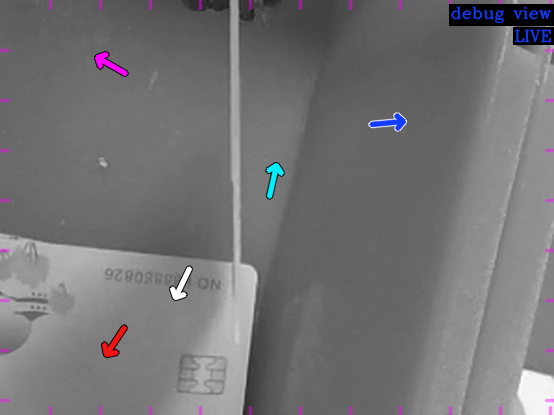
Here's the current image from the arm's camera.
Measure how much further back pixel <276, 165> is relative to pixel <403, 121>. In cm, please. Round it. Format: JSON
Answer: {"result_cm": 4}
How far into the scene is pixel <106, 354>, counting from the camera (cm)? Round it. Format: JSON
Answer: {"result_cm": 16}
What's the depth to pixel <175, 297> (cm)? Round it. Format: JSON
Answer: {"result_cm": 17}
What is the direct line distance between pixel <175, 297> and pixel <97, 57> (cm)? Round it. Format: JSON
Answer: {"result_cm": 6}
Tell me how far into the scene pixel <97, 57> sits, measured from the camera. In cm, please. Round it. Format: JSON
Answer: {"result_cm": 17}
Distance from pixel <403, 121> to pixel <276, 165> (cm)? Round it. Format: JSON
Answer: {"result_cm": 5}
